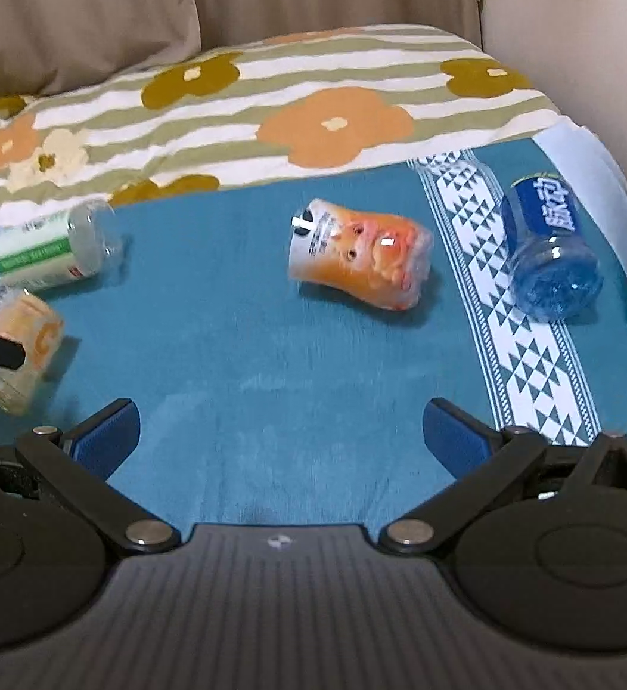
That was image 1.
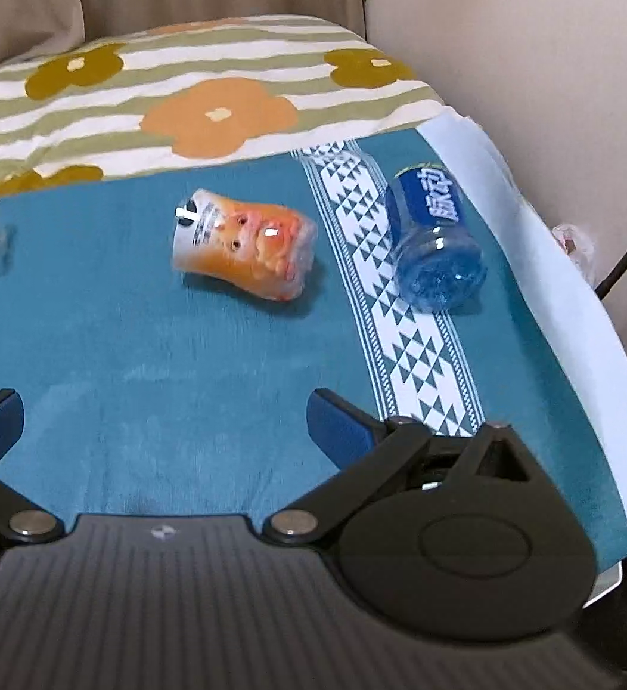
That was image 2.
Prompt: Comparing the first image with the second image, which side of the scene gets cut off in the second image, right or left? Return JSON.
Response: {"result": "left"}

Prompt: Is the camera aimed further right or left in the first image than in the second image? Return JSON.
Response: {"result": "left"}

